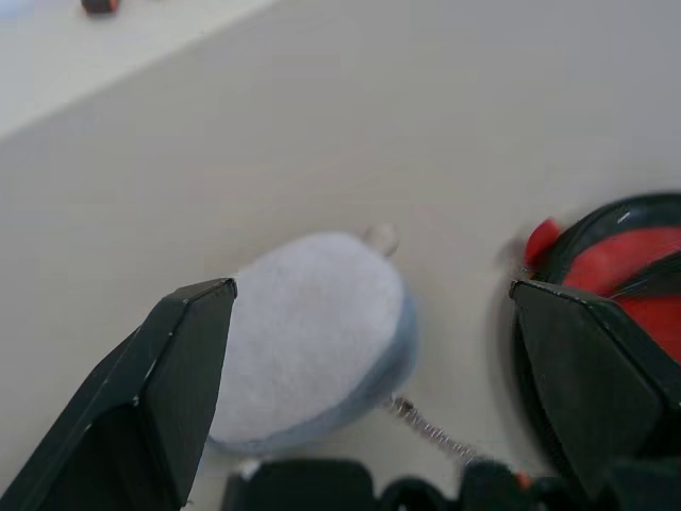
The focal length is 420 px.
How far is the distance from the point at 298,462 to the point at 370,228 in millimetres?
156

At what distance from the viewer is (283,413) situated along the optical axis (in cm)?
14.6

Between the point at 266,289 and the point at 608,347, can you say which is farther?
the point at 266,289

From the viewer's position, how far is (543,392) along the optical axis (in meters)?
0.088

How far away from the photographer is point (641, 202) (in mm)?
198

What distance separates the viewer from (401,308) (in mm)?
171

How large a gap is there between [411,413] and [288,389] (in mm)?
49

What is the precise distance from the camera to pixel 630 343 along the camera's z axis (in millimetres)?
68

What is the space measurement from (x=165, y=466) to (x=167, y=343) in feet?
0.062

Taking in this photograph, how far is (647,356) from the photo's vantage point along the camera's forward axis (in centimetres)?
6.5

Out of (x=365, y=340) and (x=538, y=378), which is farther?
(x=365, y=340)

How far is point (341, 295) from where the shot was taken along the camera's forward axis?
170mm

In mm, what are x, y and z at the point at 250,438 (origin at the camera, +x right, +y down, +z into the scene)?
(-31, 61, 141)

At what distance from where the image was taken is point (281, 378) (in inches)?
6.03

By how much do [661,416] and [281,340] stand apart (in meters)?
0.123

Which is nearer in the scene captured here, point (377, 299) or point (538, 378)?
point (538, 378)

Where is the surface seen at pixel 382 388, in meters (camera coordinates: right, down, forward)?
(0.016, 0.051, 0.162)

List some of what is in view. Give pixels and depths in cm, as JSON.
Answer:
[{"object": "small grey plush toy", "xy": [313, 329], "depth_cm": 16.3}]
